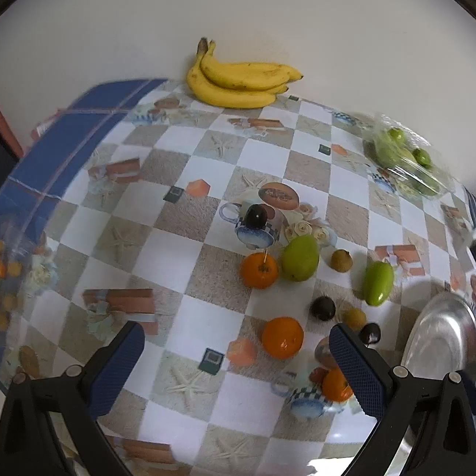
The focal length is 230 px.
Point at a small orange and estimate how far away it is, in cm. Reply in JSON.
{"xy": [258, 268], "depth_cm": 20.9}
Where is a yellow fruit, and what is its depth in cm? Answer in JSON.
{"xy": [205, 90], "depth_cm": 31.7}
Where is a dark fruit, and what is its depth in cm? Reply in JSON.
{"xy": [323, 309], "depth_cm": 20.9}
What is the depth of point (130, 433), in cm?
16.7
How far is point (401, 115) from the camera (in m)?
0.304
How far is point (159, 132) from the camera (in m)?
0.311
